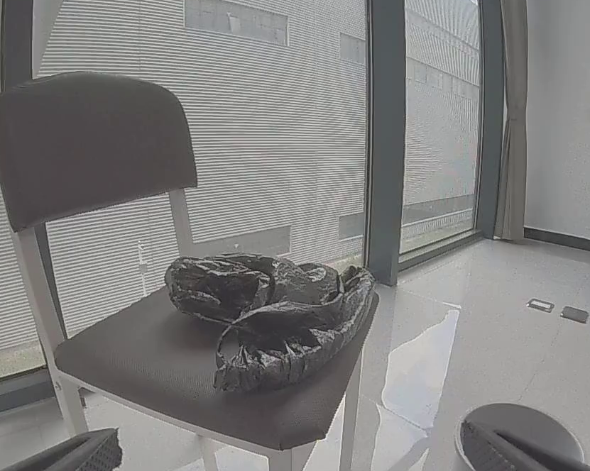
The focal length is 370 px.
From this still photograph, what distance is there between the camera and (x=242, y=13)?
1.211 metres

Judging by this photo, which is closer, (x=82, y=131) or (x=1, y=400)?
(x=82, y=131)

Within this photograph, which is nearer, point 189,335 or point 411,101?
point 189,335

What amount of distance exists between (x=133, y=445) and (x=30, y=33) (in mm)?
1013

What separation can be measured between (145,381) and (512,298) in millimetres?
1772

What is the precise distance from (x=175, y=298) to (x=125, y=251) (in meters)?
0.736

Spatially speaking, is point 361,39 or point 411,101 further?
point 411,101

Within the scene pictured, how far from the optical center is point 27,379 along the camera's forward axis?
87.1 centimetres

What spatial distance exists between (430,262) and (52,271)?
1977 millimetres

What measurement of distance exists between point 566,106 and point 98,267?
10.523 ft

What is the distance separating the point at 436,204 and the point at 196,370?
2.220 m

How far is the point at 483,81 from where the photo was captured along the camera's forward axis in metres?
2.572

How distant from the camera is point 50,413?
0.833m

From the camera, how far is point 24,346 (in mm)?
880

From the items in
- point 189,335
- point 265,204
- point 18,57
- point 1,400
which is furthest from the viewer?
point 265,204

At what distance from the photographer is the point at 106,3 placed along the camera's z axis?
0.899 meters

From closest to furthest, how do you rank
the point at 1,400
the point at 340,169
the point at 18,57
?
the point at 18,57, the point at 1,400, the point at 340,169

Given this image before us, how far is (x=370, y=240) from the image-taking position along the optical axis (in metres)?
1.847

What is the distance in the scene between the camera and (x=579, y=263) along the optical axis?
2.157m

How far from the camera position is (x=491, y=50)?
2.478 m

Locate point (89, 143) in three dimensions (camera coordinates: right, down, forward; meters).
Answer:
(-0.296, -0.136, 0.483)

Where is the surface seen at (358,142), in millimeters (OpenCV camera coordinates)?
(304, -448, 1742)

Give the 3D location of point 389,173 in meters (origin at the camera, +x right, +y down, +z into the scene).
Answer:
(0.447, -0.294, 1.716)
